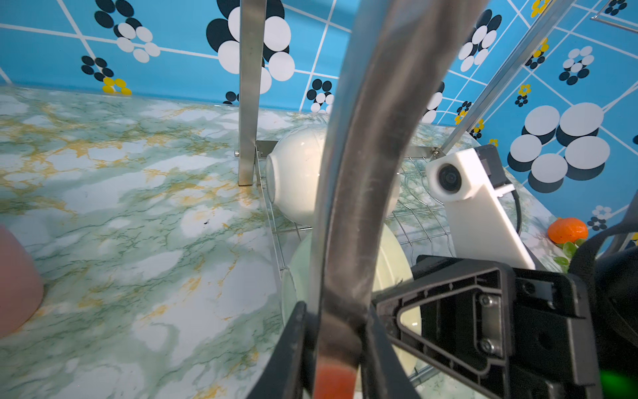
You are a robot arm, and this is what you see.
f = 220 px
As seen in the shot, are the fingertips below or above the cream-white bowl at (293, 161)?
In the shot, the fingertips are below the cream-white bowl at (293, 161).
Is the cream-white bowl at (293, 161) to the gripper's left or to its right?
The answer is left.
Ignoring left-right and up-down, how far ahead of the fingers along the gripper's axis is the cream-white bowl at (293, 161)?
Around 0.15 meters forward.
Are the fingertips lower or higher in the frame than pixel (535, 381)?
The fingertips are higher in the frame.
